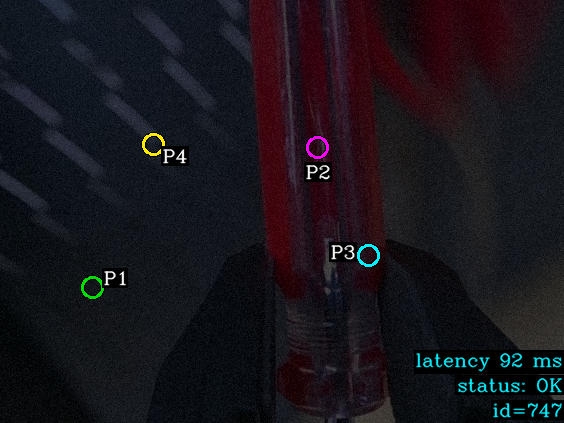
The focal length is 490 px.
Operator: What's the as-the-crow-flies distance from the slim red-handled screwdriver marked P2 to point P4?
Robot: 9.5 cm
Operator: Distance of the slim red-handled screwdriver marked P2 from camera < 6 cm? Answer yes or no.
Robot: no
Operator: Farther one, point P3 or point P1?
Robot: point P1
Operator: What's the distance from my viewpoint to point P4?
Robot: 16.9 cm
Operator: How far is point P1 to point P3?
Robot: 13.8 cm
